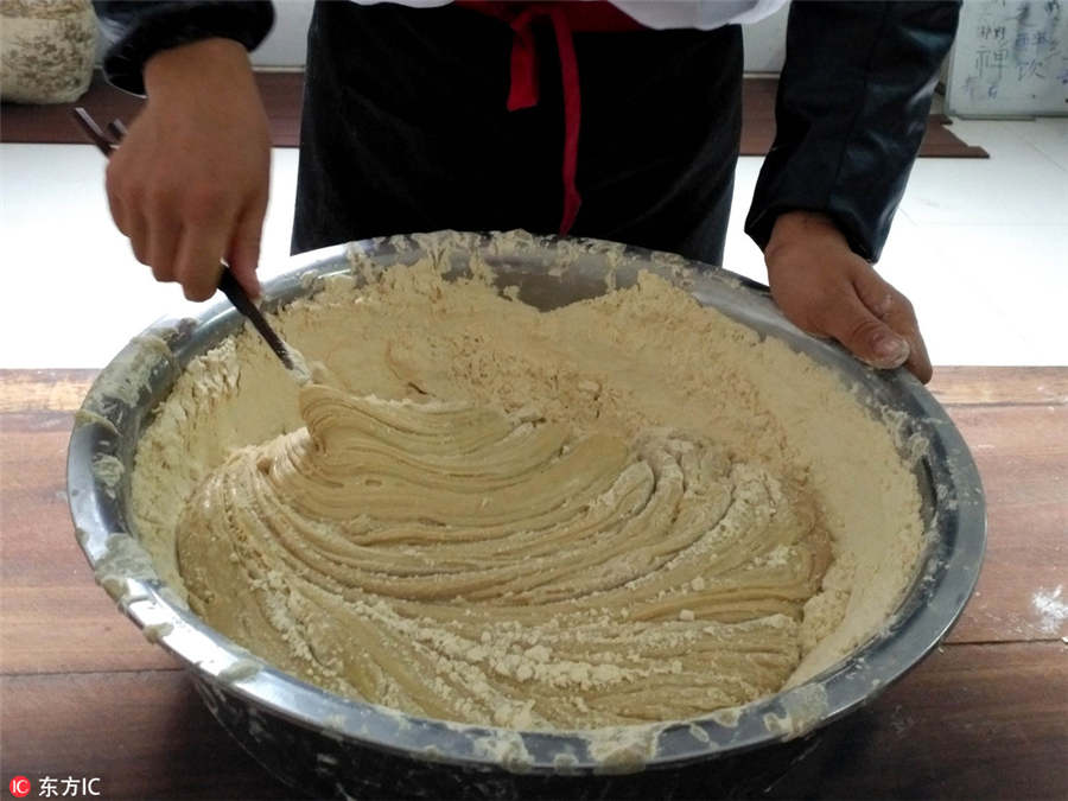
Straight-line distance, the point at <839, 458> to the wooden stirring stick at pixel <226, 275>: 449mm.
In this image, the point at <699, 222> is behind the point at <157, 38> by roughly 331mm.
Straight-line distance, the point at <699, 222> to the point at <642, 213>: 51mm.
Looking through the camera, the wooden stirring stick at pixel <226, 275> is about 1045mm away.
